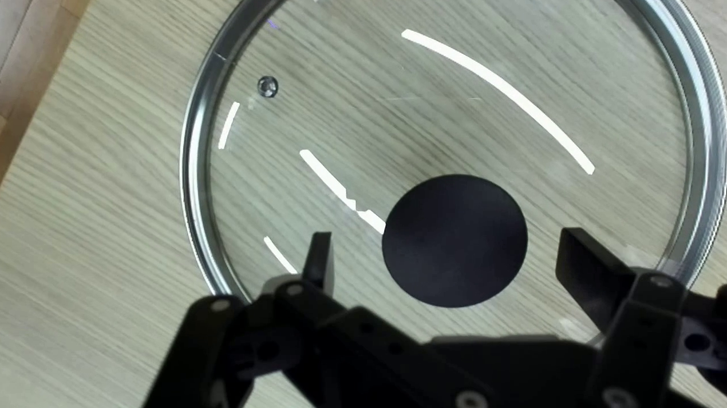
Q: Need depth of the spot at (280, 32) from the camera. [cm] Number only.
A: 21.2
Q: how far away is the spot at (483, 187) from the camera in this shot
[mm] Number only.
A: 157
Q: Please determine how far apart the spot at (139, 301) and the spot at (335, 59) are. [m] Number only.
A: 0.192
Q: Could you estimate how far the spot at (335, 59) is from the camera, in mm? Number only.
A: 214
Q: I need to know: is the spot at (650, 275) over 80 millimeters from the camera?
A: yes
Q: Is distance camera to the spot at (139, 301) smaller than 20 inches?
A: yes
